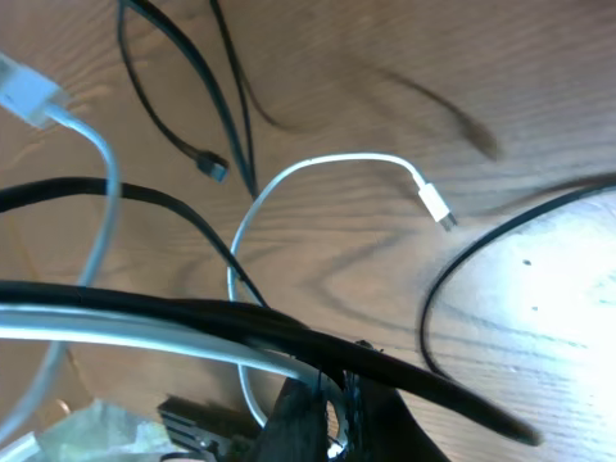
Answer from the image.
A string stretched from the spot at 202,243 to the small black plug at pixel 216,167 would measure 9.1 cm.
The small black plug at pixel 216,167 sits 35.5 cm from the camera.
The depth of the spot at 202,243 is 41.3 cm.
The camera's distance to the spot at 55,170 comes out to 58.4 cm.
